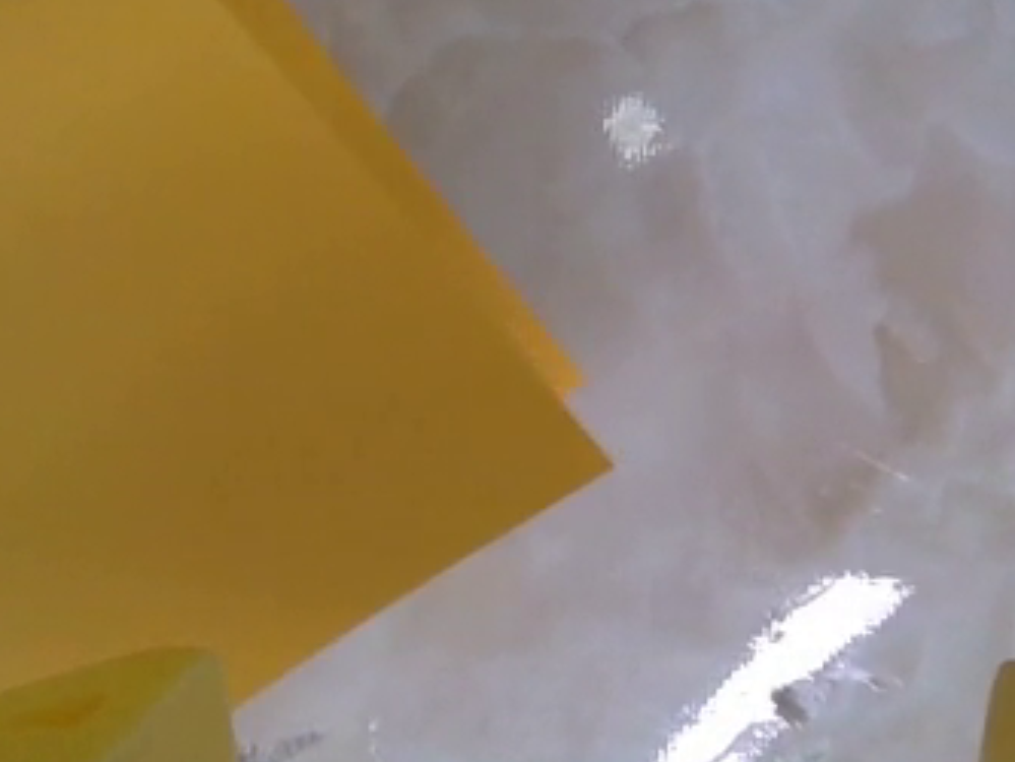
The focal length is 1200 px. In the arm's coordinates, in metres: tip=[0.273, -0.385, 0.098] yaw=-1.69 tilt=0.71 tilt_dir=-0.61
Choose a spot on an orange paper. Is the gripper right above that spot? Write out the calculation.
Orange paper: pixel (41, 205)
Where the gripper would land: (387, 602)
Gap right in the image: about -0.045 m
Gap up in the image: about 0.044 m
Image right, in the arm's axes = (cos(yaw), sin(yaw)) = (cos(-1.69), sin(-1.69)) = (-0.119, -0.993)
Image up, in the arm's axes = (-sin(yaw), cos(yaw)) = (0.993, -0.119)
Move = gap right * image right + gap up * image up = -0.045 * (-0.119, -0.993) + 0.044 * (0.993, -0.119) = (0.049, 0.039) m
Goal = tip + move = (0.273, -0.385) + (0.049, 0.039) = (0.322, -0.346) m
Distance to move = sqrt(0.049^2 + 0.039^2) = 0.063 m
Lined up (within 0.02 m)? 0.063 >= 0.02, so no
